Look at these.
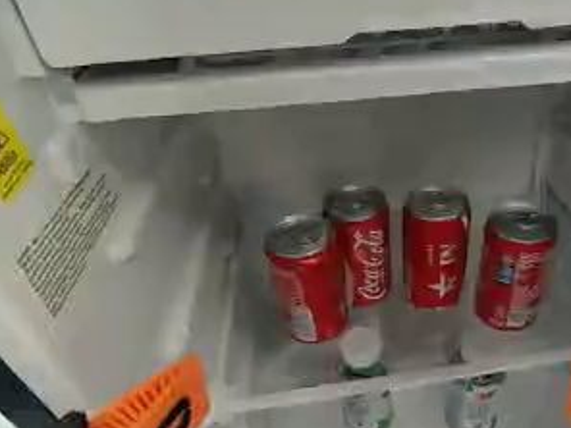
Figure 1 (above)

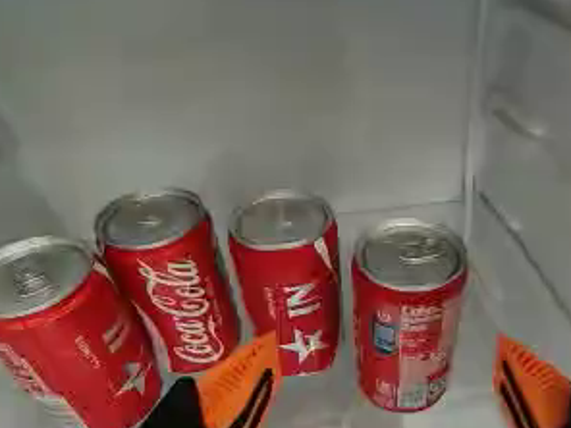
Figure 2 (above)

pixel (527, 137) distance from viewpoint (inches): 13
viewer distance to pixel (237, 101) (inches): 16
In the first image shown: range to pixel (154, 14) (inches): 8
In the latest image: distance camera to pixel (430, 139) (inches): 16
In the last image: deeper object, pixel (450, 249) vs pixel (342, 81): pixel (342, 81)
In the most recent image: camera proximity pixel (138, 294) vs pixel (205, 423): pixel (205, 423)
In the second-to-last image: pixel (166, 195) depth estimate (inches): 14
